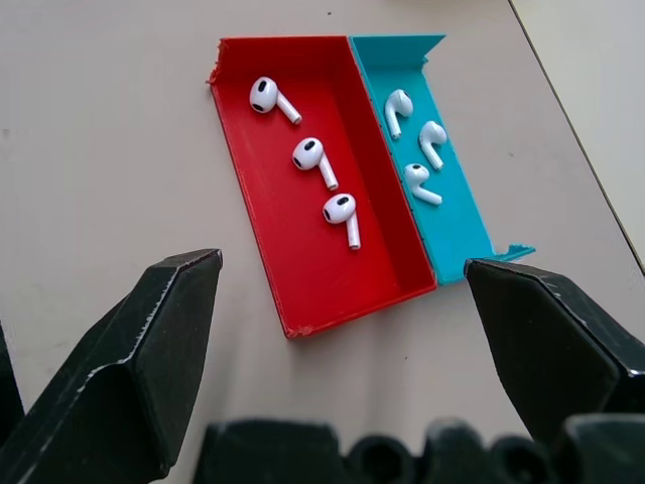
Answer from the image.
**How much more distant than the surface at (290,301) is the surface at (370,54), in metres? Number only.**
0.04

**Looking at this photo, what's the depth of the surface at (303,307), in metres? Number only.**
0.20

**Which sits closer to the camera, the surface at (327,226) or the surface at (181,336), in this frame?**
surface at (181,336)

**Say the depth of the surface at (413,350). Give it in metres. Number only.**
0.21

